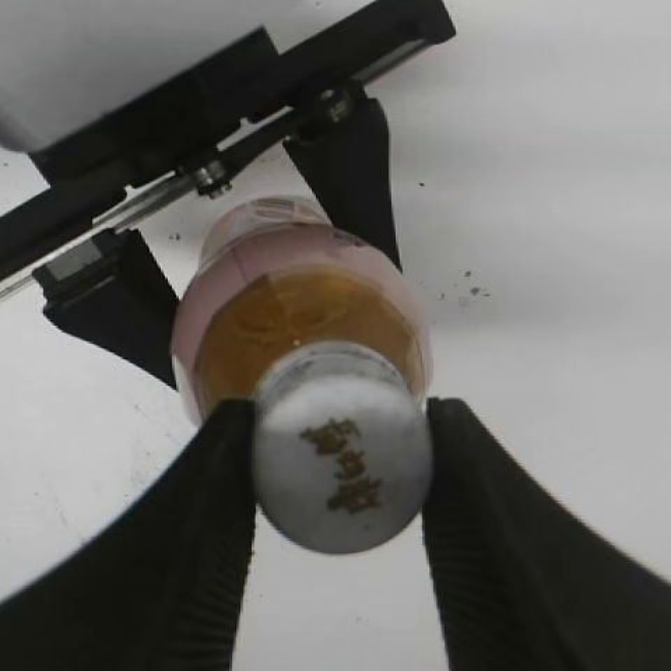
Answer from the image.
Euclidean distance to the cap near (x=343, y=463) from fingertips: 2.2 cm
